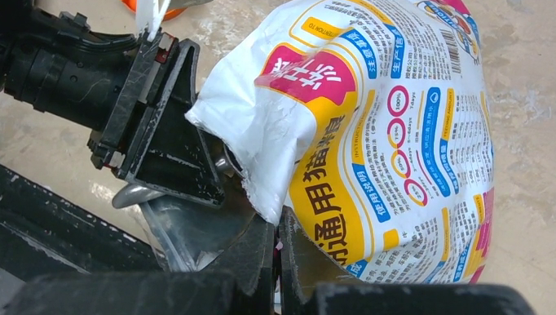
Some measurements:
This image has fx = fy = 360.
### Using depth, how far is pixel column 188, row 209 from pixel column 325, row 99 in meters? Reply in plain English.
Straight-line distance, pixel column 188, row 209 to pixel column 325, row 99: 0.145 m.

### What's the range from the camera to pixel column 417, row 134 in meters? Answer in a sentence.
Pixel column 417, row 134 sits 0.199 m from the camera.

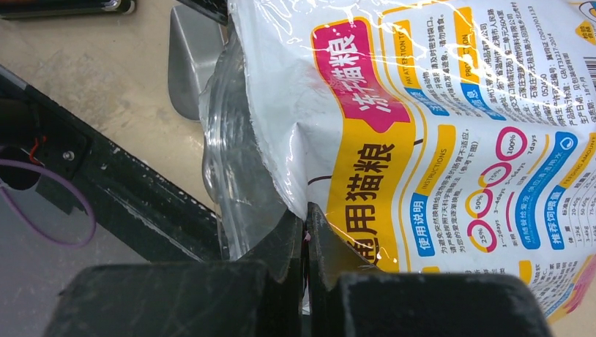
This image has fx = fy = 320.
### Using depth, how far is pixel column 31, row 151 from pixel column 132, row 113 in meters? Reply in plain English.
Straight-line distance, pixel column 31, row 151 to pixel column 132, row 113: 0.165 m.

### What's the range from the camera to pixel column 31, row 151 in meters? Answer in a sentence.
Pixel column 31, row 151 sits 0.454 m from the camera.

